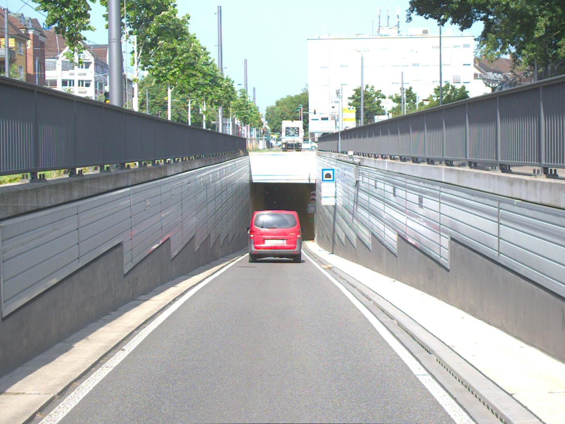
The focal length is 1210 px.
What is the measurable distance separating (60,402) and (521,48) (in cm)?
3364

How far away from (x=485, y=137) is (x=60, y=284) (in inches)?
279

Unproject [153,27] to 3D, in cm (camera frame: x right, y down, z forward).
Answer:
(-361, -511, 3383)

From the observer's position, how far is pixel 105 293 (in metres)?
15.2

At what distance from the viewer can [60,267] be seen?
12295mm

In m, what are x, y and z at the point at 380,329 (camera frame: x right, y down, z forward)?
(1.23, 1.47, 15.18)

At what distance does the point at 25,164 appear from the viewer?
38.6 ft

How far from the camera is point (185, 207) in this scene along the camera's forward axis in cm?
2683

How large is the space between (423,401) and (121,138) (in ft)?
32.5

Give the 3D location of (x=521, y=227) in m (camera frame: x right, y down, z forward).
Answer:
(2.62, 0.16, 13.27)

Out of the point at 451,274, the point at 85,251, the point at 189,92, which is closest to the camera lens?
the point at 85,251

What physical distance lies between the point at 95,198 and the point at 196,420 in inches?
266

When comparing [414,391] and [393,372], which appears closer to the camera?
[414,391]

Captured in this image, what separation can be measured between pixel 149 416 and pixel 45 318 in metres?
3.23

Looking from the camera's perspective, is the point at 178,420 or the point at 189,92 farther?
the point at 189,92

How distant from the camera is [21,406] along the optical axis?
883cm

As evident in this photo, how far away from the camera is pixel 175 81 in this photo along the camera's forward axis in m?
43.6

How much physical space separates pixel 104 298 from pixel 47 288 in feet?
11.7

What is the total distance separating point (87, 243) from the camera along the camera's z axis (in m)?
14.0

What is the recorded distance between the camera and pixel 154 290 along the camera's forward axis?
20702 millimetres

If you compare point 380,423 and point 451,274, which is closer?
point 380,423

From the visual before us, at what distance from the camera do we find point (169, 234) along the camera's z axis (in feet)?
77.0

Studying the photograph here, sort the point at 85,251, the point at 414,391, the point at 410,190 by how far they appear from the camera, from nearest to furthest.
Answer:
the point at 414,391 → the point at 85,251 → the point at 410,190
